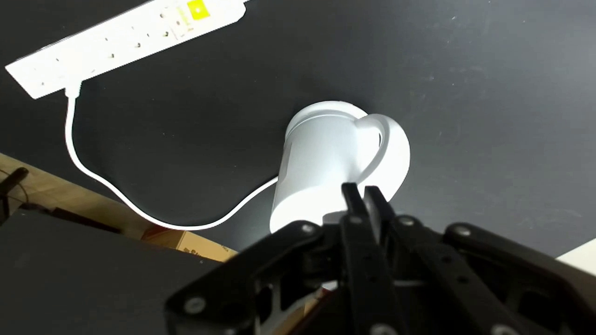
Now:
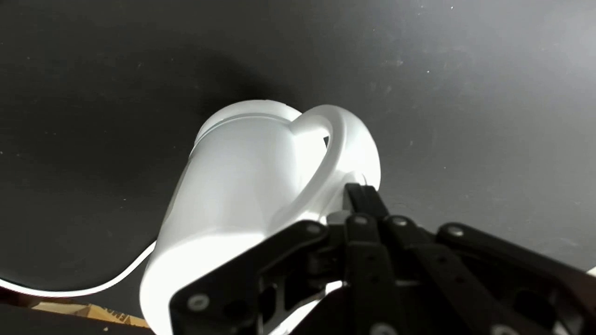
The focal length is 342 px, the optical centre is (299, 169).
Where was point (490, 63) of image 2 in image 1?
[500, 78]
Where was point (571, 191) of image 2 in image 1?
[572, 173]
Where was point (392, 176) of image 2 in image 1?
[425, 156]
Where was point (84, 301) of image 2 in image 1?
[198, 234]
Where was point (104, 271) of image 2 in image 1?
[216, 212]
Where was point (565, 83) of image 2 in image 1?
[561, 92]
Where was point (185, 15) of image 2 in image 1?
[288, 50]
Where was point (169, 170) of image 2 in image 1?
[267, 147]
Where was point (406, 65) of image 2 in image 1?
[436, 80]
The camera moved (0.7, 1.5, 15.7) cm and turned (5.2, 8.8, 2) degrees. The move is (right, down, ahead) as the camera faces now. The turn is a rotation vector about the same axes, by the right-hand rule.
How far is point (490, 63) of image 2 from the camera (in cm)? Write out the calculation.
Same point in image 1: (500, 78)
Lens distortion: small
With the camera's turn undone = (500, 78) rotated by (-5.2, -8.8, -2) degrees = (429, 110)
Shift in x = 429 - 490 = -61 px
Pixels from centre = 429 - 299 = 130 px
Depth = (focal length · move right - pixels from centre · move ahead) / shift = (342 · 0.7 - 130 · 15.7) / (-61) = (239.4 - 2041) / (-61) = -1801.6 / (-61) = 29.5 cm
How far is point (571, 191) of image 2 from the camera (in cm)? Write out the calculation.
Same point in image 1: (572, 173)
Lens distortion: small
With the camera's turn undone = (572, 173) rotated by (-5.2, -8.8, -2) degrees = (496, 194)
Shift in x = 496 - 571 = -75 px
Pixels from centre = 496 - 299 = 197 px
Depth = (focal length · move right - pixels from centre · move ahead) / shift = (342 · 0.7 - 197 · 15.7) / (-75) = (239.4 - 3092.9) / (-75) = -2853.5 / (-75) = 38.0 cm
